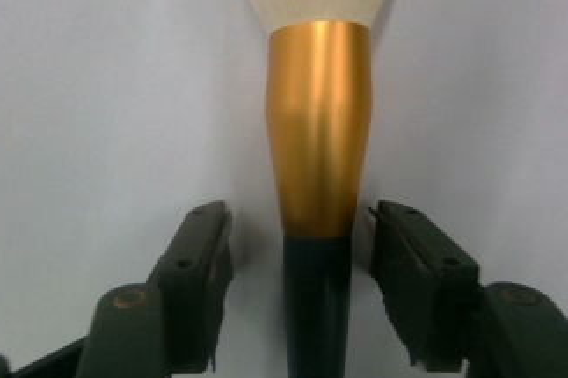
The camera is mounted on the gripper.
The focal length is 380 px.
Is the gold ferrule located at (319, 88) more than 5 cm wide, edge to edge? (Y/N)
N.
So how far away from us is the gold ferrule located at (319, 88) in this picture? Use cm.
7.7 cm.
